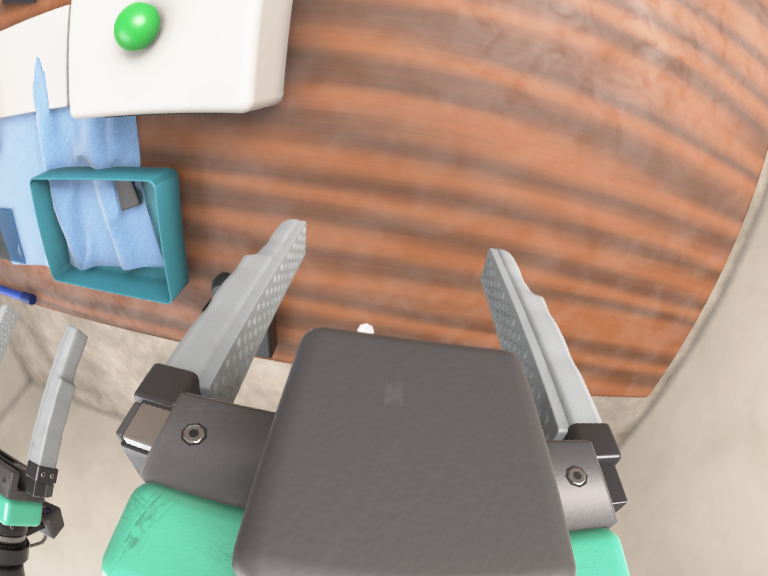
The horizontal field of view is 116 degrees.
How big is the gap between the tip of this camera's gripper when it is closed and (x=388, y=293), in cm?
26.1

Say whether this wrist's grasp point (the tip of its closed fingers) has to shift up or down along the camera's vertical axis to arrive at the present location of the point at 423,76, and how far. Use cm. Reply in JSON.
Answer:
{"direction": "up", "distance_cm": 17.4}

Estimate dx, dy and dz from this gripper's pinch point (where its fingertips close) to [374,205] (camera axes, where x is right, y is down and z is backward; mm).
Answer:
(-15, -66, -207)

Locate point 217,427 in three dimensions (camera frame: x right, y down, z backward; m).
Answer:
(-0.028, 0.024, -0.057)

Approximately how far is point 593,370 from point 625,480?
6.048ft

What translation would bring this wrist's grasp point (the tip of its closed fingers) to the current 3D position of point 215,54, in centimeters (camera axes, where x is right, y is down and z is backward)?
(-12.9, -15.4, -5.5)

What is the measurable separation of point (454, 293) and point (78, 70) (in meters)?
0.450

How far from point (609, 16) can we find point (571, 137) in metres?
0.135

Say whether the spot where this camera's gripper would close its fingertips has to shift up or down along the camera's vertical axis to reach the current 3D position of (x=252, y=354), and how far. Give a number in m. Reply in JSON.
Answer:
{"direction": "down", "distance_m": 0.037}

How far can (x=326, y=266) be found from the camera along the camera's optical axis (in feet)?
1.357

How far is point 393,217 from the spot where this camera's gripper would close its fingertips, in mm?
219

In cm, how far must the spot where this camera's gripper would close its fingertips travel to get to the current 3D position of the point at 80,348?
22.6

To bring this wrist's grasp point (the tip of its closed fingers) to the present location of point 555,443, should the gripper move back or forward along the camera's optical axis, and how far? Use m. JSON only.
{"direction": "back", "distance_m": 0.105}

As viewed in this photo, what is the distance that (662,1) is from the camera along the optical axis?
23.0cm

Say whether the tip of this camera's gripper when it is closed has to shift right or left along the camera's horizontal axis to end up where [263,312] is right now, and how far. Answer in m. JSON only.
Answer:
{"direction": "left", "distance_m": 0.043}

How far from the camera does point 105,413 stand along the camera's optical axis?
191.0 cm

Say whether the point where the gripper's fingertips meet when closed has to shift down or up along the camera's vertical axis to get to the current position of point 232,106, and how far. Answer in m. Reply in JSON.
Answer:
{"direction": "up", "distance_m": 0.118}

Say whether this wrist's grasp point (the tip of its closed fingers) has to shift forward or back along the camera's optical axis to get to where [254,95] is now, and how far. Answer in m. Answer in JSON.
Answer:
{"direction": "forward", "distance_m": 0.080}

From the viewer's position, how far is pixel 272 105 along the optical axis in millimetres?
325

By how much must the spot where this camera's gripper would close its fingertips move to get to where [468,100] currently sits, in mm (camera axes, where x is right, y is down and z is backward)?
(72, -156, -147)
